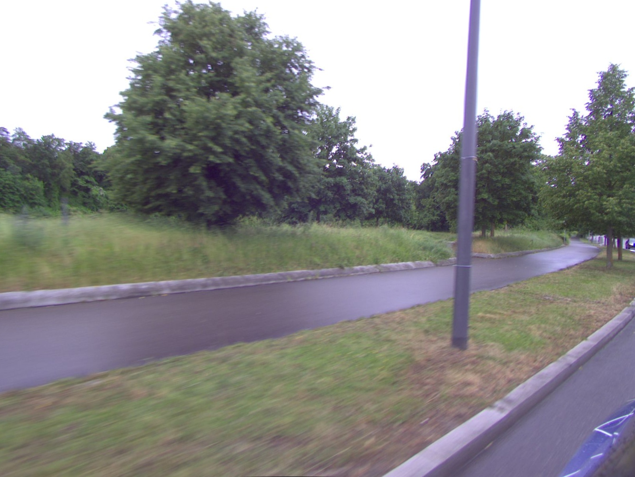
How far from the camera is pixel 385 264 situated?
13.3m

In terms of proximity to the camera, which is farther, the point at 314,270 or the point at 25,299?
the point at 314,270

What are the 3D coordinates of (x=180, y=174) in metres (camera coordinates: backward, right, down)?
(-11.36, -4.04, -1.83)

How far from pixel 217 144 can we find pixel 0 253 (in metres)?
4.88

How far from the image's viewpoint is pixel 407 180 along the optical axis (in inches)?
1756

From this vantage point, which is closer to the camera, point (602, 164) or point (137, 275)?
point (137, 275)

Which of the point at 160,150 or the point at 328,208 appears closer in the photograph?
the point at 160,150

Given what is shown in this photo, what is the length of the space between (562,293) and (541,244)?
2690cm

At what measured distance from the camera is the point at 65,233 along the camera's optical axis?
8.34m

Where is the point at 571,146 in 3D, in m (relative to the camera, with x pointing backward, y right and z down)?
(-17.29, 10.62, -3.73)

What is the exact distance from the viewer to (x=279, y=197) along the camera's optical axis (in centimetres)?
1196

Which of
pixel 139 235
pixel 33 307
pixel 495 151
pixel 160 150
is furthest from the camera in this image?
pixel 495 151

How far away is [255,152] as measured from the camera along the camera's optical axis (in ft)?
34.6

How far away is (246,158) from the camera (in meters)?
10.6

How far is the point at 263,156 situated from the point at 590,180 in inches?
537

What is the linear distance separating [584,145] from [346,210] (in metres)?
14.1

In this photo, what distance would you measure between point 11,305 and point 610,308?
10.8m

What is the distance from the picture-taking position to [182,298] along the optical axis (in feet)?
23.4

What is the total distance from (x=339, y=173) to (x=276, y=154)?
18008 millimetres

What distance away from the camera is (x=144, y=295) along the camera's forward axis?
23.3 feet

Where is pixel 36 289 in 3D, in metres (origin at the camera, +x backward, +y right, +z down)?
(-6.24, -4.66, 0.82)

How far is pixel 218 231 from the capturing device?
1083 centimetres

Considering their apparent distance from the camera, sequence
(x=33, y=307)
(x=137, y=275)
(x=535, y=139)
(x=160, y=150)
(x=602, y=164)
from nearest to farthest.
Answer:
(x=33, y=307), (x=137, y=275), (x=160, y=150), (x=602, y=164), (x=535, y=139)
